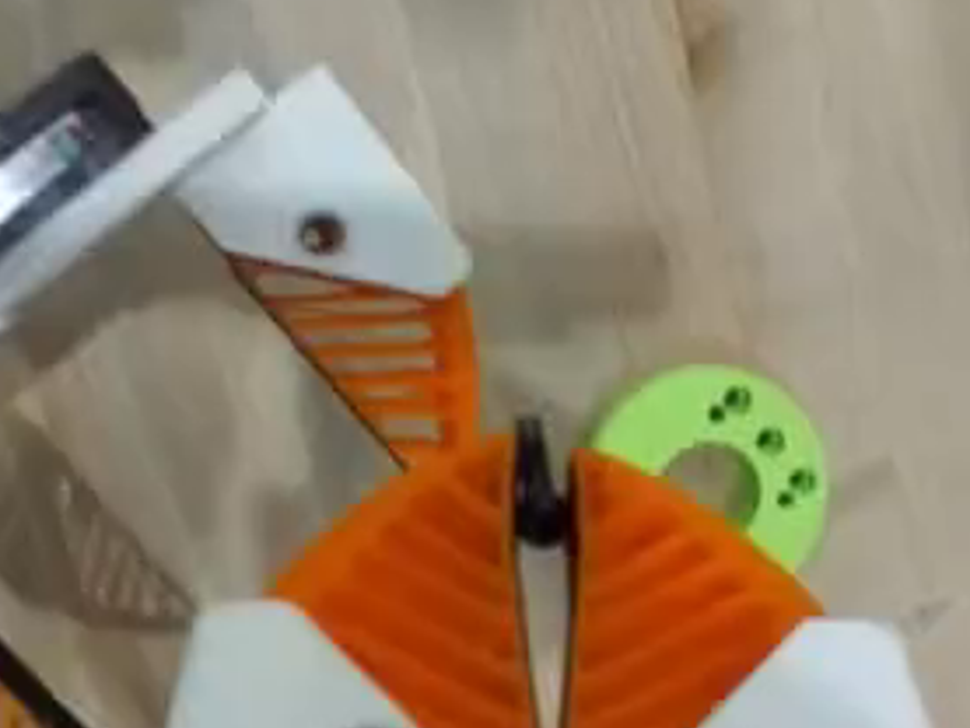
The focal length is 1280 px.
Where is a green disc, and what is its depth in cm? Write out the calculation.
Location: (705, 407)
Edges: (639, 387), (823, 502)
Apparent size = √((823 − 639)² + (502 − 387)²) = 217 px
True size ≈ 7.8 cm
Depth = focal length × true size / apparent size = 1280 × 7.8 / 217 = 46.0 cm
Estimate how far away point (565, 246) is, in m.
0.445
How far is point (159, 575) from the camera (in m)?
0.445
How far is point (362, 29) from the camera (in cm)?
42.4
